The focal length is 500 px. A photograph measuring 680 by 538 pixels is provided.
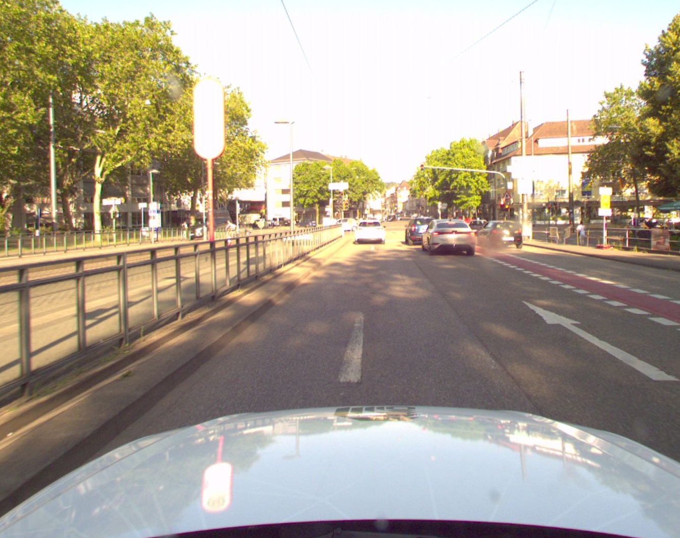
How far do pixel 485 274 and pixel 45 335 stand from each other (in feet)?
33.8

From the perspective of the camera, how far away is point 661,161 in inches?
1412

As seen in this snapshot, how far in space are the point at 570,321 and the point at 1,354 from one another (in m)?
7.03

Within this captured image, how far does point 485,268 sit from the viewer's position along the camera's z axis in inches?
587

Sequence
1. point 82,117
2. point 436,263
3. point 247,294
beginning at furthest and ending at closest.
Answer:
point 82,117, point 436,263, point 247,294

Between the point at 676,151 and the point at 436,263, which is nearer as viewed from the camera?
the point at 436,263

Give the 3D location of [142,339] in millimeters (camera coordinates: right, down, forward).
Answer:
(-2099, 727, 5568)

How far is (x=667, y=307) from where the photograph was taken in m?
8.15

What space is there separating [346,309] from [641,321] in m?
4.53

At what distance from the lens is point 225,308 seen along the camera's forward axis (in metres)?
7.93

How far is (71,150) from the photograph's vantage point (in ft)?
169

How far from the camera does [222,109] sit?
28.0 feet

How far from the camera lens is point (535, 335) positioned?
21.3 ft

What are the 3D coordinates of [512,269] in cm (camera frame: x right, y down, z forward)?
(516, -2, 1457)

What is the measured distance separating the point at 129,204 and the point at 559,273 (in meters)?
69.9

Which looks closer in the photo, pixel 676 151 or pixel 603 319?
pixel 603 319

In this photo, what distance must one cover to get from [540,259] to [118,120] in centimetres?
4671

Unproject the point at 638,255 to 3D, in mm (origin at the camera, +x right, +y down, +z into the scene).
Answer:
(10953, -476, 17584)

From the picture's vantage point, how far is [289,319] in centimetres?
776

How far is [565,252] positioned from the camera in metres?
21.5

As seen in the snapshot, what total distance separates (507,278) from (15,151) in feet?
140

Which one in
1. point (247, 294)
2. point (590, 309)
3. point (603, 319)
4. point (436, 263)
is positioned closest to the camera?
point (603, 319)

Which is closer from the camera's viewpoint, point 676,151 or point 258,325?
point 258,325
